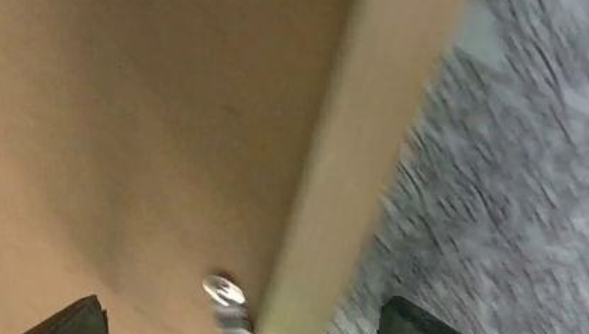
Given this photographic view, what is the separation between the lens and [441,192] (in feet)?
0.440

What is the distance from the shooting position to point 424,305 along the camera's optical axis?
148 mm

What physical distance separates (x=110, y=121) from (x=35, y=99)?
0.019 m

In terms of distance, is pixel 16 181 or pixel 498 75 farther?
pixel 16 181

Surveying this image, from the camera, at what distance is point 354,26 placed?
11.7 centimetres

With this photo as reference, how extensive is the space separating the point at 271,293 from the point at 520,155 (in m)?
0.065

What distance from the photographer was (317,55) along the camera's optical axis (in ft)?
0.399

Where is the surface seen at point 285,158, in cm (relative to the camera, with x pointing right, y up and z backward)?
(-0.2, 0.2, -13.3)

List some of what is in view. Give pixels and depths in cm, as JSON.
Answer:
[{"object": "small metal clip", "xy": [223, 292], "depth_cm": 15.2}]

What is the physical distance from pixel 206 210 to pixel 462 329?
6.9cm

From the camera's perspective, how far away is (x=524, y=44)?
0.117m

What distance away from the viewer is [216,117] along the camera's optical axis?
13.2cm

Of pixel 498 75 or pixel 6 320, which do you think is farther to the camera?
pixel 6 320

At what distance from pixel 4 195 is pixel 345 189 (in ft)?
0.289

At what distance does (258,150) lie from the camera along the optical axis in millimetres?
133

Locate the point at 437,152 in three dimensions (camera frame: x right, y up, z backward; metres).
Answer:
(0.029, 0.003, -0.130)

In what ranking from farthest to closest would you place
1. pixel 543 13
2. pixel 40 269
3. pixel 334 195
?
pixel 40 269
pixel 334 195
pixel 543 13

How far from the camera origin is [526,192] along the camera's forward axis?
0.426ft
